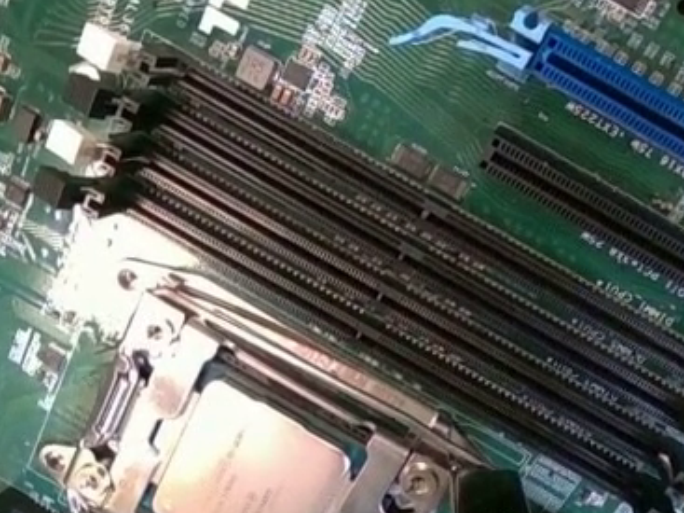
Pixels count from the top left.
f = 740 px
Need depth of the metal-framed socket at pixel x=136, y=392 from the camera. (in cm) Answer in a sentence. Looking through the camera, the metal-framed socket at pixel x=136, y=392 is about 18 centimetres away.
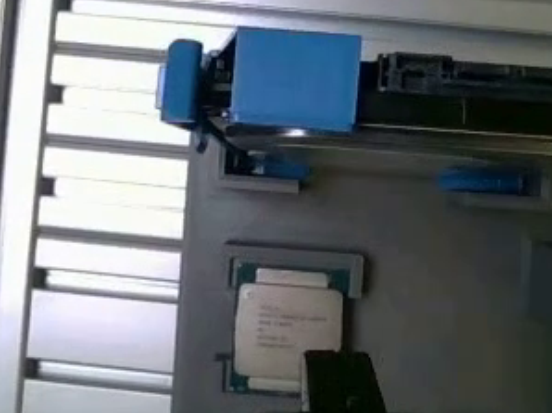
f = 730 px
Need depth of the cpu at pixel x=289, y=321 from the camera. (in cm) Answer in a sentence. Looking through the camera, the cpu at pixel x=289, y=321 is about 29 centimetres away.
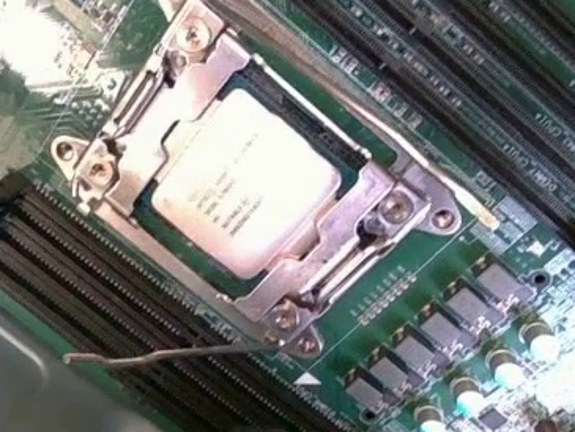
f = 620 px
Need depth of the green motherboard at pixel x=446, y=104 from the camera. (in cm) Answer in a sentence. Looking through the camera, the green motherboard at pixel x=446, y=104 is about 17 centimetres away.
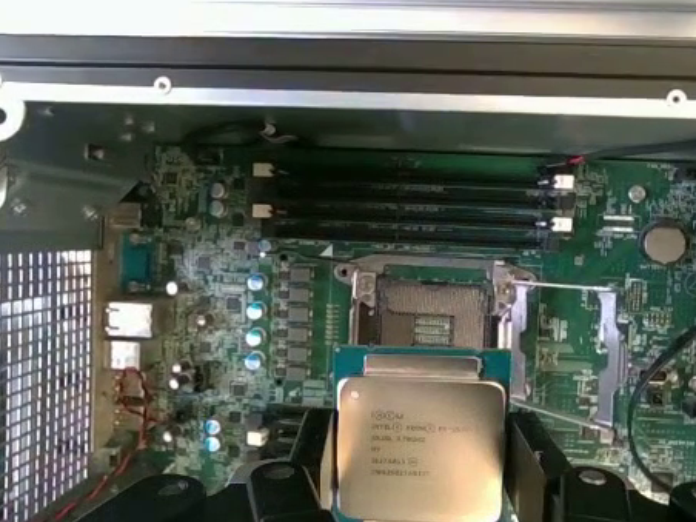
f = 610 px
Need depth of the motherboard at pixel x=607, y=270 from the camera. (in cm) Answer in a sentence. Looking through the camera, the motherboard at pixel x=607, y=270 is about 30 centimetres away.
